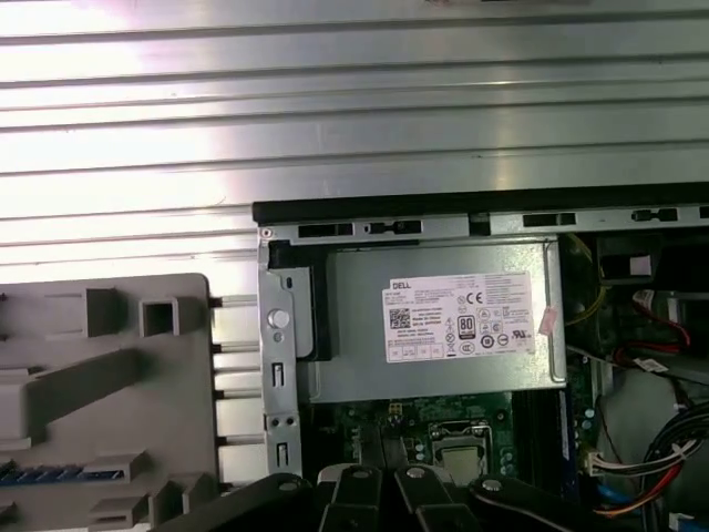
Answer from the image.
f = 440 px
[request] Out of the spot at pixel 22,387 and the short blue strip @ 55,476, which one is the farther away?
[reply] the short blue strip @ 55,476
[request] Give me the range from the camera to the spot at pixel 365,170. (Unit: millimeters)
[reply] 385mm
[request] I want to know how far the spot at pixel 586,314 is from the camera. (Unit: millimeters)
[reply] 322mm
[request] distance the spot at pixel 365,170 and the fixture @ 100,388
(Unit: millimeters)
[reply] 270mm
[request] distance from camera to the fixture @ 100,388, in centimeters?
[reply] 31.7cm
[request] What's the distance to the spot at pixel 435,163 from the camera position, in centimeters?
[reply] 38.7cm
